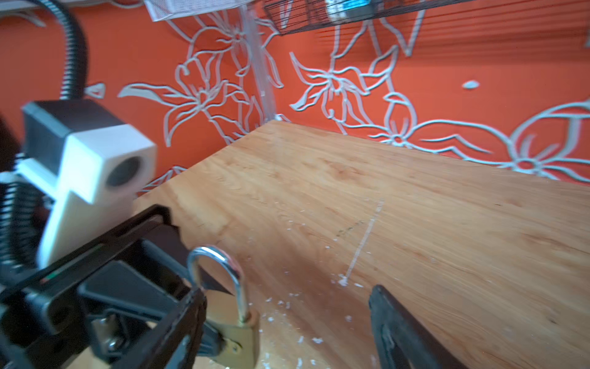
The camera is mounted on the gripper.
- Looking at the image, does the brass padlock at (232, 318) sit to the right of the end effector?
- No
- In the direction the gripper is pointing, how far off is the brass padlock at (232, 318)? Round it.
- Around 0.01 meters forward.
